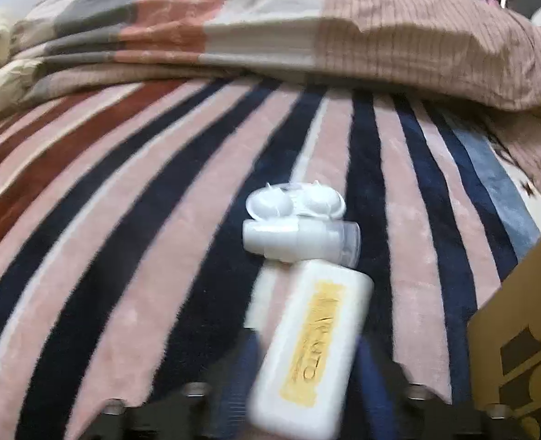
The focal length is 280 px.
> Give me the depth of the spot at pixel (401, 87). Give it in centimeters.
41.5 centimeters.
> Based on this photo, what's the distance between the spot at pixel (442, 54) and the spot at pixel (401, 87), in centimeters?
11.5 centimeters.
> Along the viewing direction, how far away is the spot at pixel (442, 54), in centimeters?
30.2 centimeters.
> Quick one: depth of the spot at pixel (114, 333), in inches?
4.5 inches.
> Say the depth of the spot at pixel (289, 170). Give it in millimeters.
219 millimeters.
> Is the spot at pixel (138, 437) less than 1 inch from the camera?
Nope.
